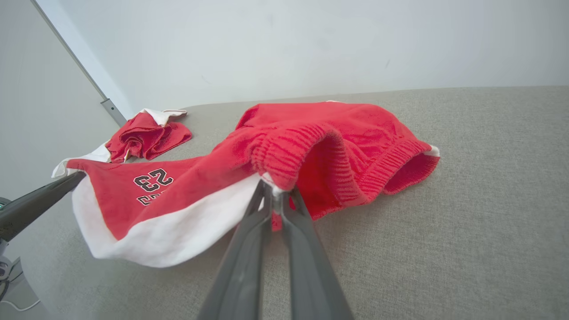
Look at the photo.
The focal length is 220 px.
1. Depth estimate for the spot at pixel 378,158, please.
16.3 cm.
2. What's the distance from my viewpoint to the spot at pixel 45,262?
27.5 cm.
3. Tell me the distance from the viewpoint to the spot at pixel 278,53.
54.7 cm.
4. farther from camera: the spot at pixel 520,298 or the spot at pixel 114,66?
The spot at pixel 114,66.
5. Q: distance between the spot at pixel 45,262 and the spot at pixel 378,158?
43.3 cm.
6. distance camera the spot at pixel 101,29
77.1 cm.
